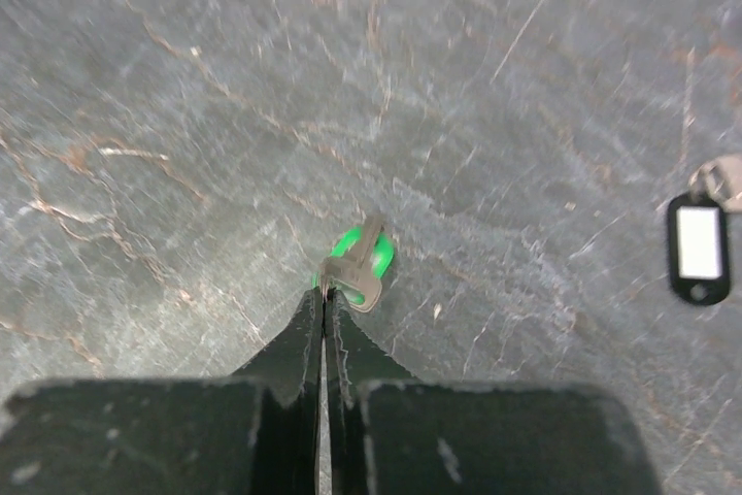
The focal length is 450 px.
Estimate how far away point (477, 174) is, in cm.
19.8
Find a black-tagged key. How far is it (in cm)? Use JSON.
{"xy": [700, 273], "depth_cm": 18.1}
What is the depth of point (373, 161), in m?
0.201
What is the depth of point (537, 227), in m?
0.192
